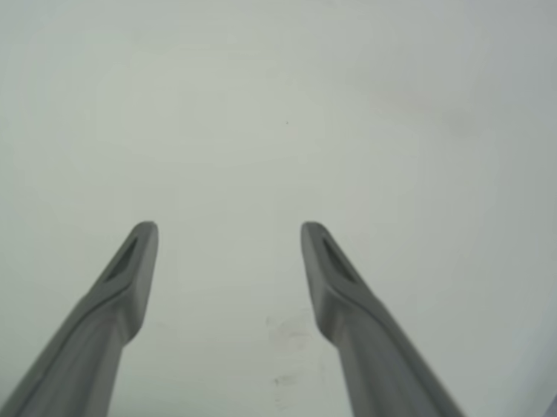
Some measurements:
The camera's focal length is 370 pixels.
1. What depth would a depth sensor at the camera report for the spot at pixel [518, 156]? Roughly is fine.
0.55m
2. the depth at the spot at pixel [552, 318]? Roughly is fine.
0.62m
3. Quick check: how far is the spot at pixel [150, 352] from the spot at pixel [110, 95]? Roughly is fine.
0.35m
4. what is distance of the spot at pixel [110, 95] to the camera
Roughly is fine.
0.40m
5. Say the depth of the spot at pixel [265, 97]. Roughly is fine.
0.45m
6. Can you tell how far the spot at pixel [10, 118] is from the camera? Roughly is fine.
0.38m
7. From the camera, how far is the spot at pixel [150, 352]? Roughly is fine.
0.49m
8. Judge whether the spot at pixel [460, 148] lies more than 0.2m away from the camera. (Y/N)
Y
